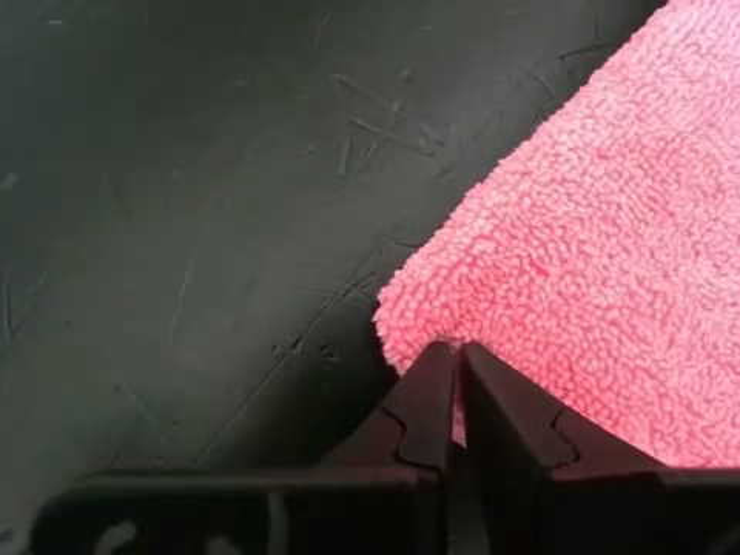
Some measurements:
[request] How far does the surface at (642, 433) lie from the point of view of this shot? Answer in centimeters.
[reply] 10.8
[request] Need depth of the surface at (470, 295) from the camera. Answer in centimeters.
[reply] 10.9
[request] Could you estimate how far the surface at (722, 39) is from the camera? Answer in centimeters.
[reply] 11.9
